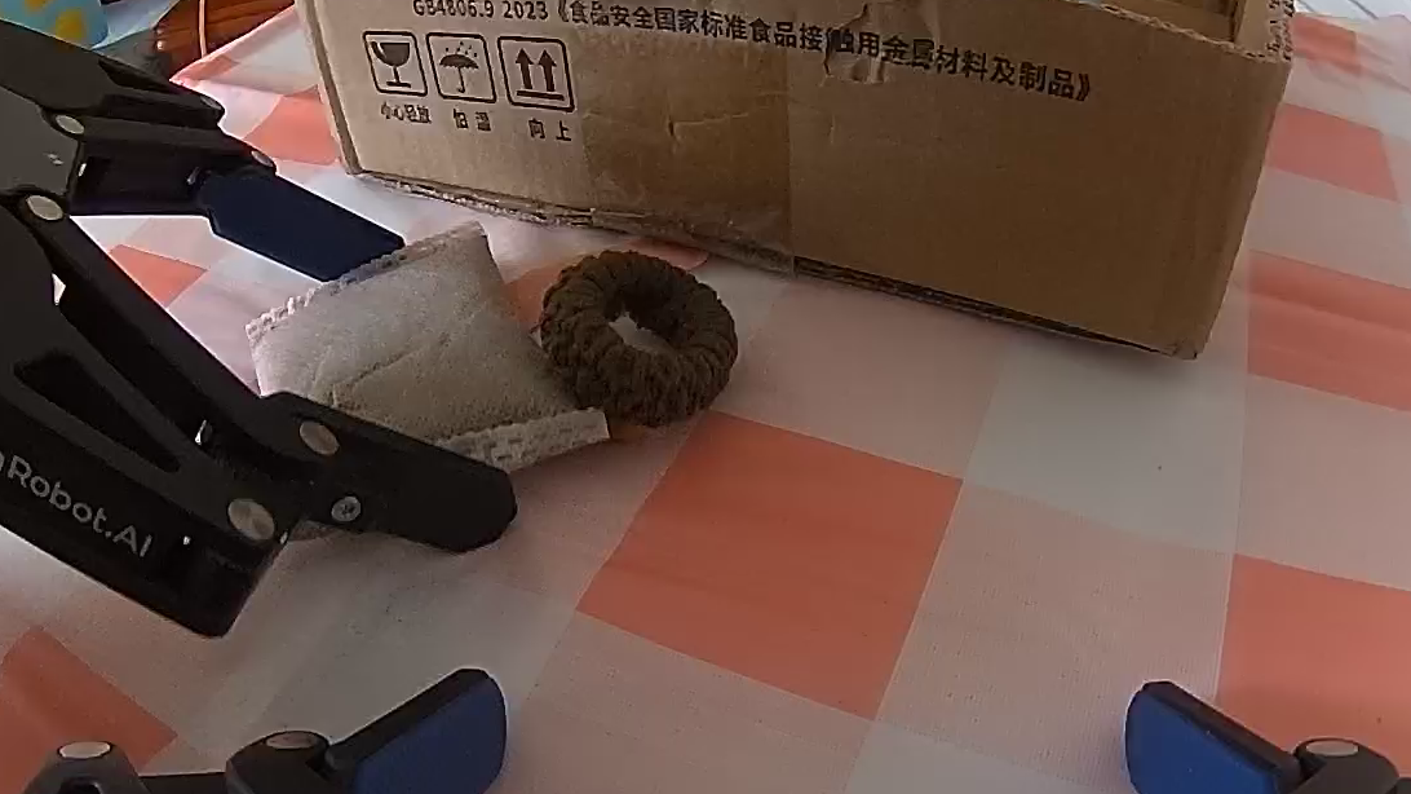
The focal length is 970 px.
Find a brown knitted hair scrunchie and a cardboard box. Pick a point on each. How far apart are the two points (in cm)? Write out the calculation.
Brown knitted hair scrunchie: at (640, 386), depth ≈ 18.3 cm
Cardboard box: at (919, 128), depth ≈ 18.9 cm
Gap in the image plane ≈ 7.7 cm
Depth gap = 18.9 − 18.3 = 0.6 cm
Total distance = √(gap in the image plane² + depth gap²) = √(7.7² + 0.6²) = 7.7 cm
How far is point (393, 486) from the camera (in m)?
0.149
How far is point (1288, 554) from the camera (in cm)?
17.6
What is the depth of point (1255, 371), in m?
0.212
